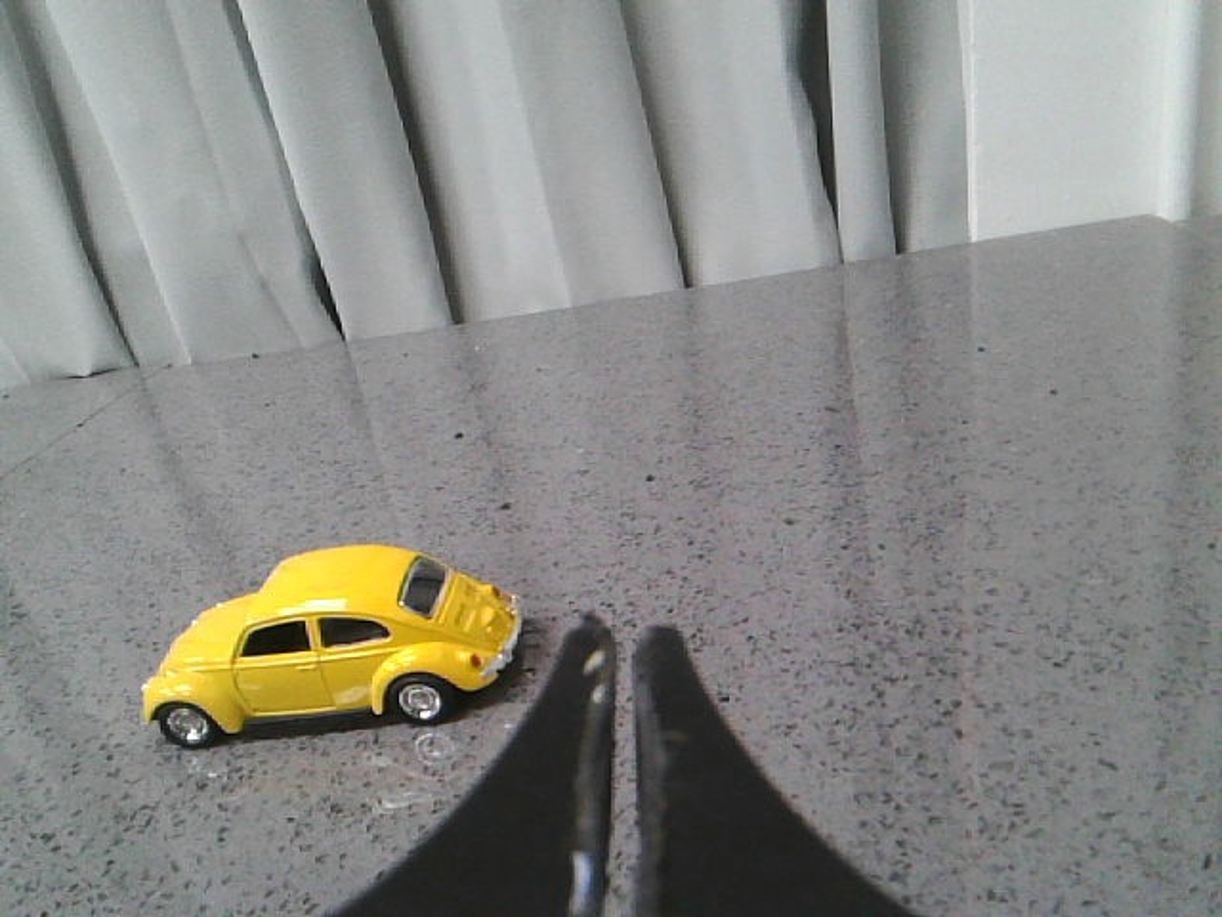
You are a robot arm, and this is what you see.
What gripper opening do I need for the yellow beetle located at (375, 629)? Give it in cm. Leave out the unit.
4.6
